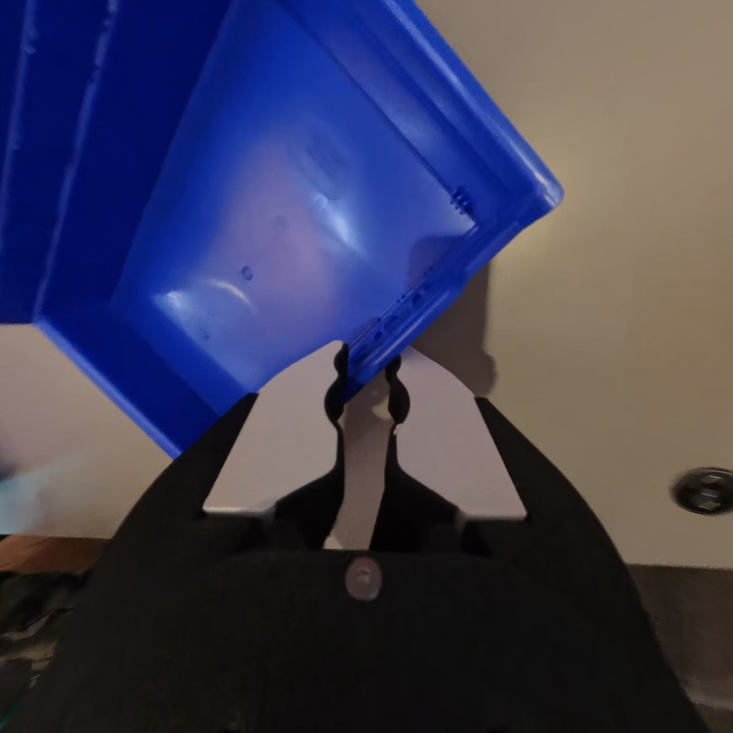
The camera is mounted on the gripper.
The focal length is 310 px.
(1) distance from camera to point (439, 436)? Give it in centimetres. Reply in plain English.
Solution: From the lens, point (439, 436) is about 8.0 centimetres away.
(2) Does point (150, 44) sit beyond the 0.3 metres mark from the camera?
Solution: nope
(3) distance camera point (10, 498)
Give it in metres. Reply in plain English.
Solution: Point (10, 498) has a depth from the camera of 0.504 metres.
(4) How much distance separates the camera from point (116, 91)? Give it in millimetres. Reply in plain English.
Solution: Along the camera's viewing axis, point (116, 91) is 163 millimetres out.
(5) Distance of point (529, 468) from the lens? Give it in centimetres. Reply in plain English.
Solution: Relative to the camera, point (529, 468) sits at a depth of 7.2 centimetres.
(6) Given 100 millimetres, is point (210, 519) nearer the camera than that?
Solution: yep
